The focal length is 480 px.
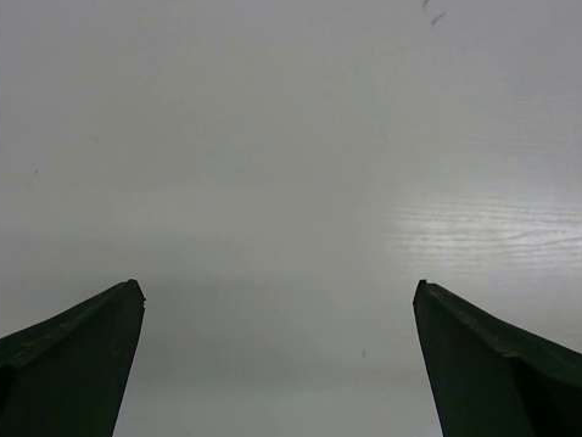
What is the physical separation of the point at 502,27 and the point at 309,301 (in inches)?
9.96

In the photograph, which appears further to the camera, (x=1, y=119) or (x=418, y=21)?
(x=1, y=119)

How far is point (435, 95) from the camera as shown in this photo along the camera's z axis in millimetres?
361

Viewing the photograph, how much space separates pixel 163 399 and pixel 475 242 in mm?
265

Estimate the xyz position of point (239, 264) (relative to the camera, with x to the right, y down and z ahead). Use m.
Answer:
(-0.039, 0.035, 0.365)

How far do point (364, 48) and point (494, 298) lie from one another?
213 millimetres

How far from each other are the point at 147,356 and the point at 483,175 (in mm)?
290

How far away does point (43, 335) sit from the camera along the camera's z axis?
99 mm

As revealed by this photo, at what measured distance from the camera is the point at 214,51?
37.8 centimetres

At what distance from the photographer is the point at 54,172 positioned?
38.3cm

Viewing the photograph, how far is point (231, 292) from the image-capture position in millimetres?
364

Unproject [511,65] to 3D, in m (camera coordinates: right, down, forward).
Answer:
(0.166, -0.115, 0.357)

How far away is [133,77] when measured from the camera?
1.256ft

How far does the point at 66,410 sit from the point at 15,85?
1.214 ft

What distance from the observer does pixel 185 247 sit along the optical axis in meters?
0.370

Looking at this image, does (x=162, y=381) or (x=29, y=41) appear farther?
(x=29, y=41)

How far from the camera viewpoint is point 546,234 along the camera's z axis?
0.347 m

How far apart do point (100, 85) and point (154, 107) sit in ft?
0.158

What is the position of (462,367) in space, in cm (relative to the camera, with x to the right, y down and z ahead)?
(3.9, 3.4, 10.7)

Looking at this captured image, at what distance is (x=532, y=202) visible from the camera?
349 millimetres
